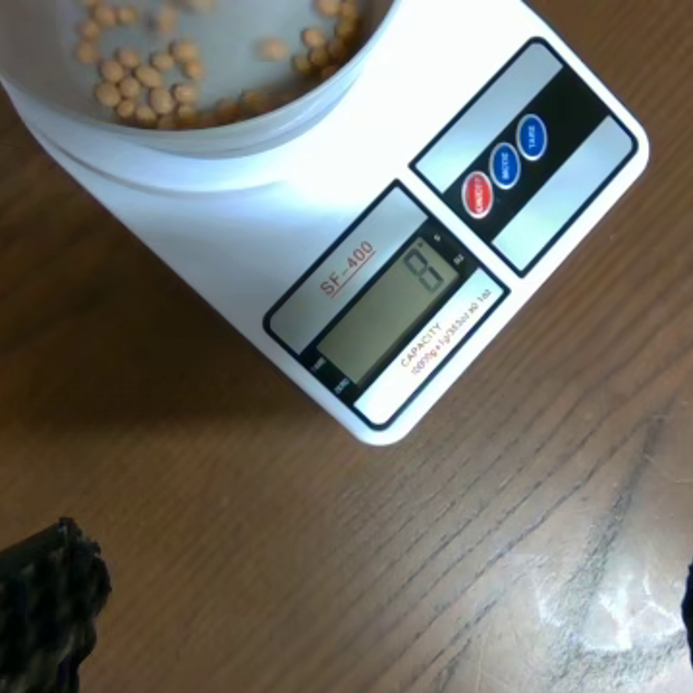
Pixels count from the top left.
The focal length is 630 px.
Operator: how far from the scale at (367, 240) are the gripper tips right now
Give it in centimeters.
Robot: Around 13.7 centimeters.
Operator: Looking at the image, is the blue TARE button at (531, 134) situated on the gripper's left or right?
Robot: Right.
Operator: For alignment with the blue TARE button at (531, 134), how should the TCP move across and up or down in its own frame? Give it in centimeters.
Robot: Right by 4.6 centimeters, up by 4.3 centimeters.
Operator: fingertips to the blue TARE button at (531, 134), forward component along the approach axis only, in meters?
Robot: Around 0.161 meters.
